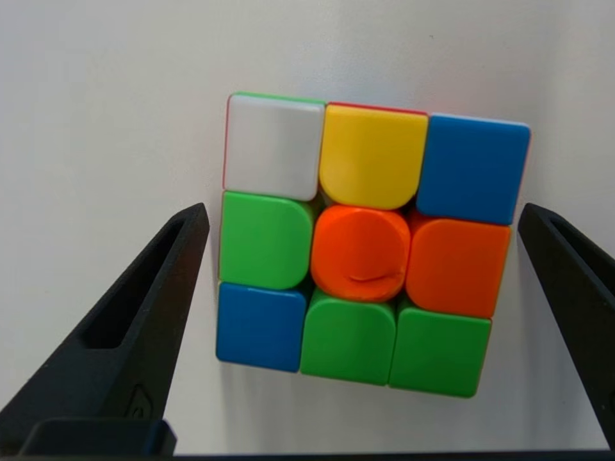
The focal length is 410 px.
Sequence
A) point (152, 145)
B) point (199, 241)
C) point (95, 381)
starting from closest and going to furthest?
point (95, 381)
point (199, 241)
point (152, 145)

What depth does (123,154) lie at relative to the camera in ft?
0.475

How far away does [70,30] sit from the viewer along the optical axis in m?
0.139

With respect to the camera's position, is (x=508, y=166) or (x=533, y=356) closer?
(x=508, y=166)

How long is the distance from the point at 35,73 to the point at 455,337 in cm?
15.5

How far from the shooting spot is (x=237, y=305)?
0.288 feet

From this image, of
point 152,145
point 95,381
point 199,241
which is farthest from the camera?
point 152,145

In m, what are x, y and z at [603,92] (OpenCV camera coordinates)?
(0.086, -0.040, 0.113)

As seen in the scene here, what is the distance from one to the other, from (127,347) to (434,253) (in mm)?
59

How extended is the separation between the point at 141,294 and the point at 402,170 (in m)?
0.062

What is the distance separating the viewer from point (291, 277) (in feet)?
0.279

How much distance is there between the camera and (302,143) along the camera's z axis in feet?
0.264

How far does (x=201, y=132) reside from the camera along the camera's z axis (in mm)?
138

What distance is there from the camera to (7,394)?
17.6 centimetres

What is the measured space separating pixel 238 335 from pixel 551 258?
0.078 meters

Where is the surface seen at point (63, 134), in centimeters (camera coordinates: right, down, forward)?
(-8.3, -3.3, 14.7)

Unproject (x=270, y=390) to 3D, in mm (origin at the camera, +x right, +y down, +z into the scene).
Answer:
(-14, 60, 154)

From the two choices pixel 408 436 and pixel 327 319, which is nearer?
pixel 327 319

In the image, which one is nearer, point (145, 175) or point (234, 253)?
point (234, 253)

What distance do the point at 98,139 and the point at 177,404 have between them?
0.102m

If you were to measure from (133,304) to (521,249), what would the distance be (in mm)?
111

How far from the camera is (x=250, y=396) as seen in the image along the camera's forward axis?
156 millimetres

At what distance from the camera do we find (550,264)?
0.327ft
